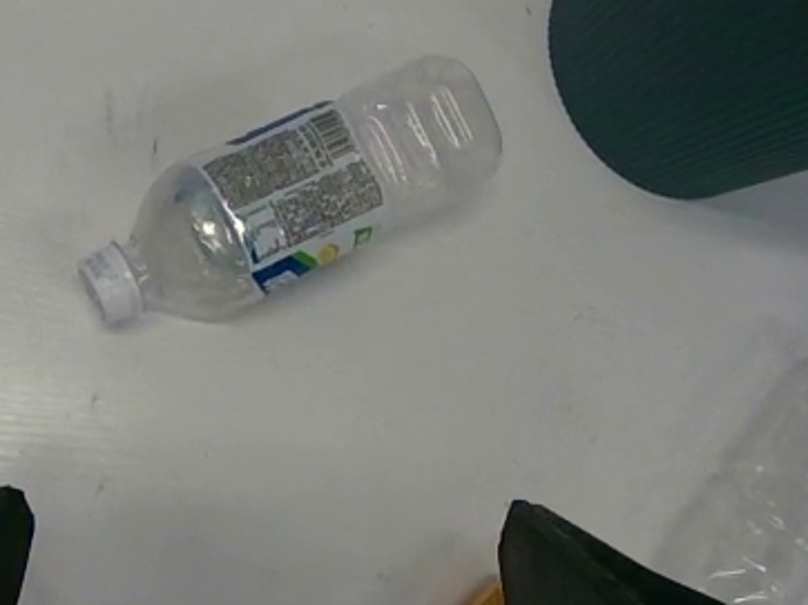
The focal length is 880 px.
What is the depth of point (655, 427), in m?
0.483
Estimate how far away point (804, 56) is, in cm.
34.3
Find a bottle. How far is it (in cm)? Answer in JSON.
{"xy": [255, 213], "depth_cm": 35.5}
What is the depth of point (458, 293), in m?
0.452
